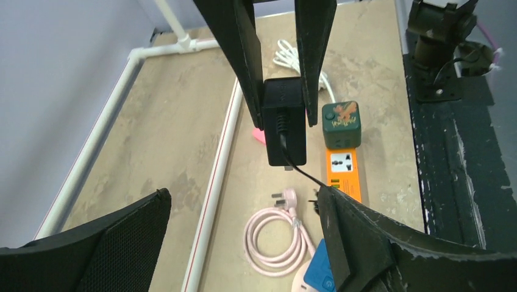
- First claim: the black plug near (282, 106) is nearer the camera than the orange power strip. Second claim: the orange power strip is nearer the camera than the black plug. Which is false, the second claim or the first claim?
- The second claim
- Would the camera flash's light be stronger by the time it reached the black plug than at the orange power strip?
- Yes
- With the camera turning rightward, would whatever is at the centre of the current view leave the shot later or earlier than the orange power strip?
- Earlier
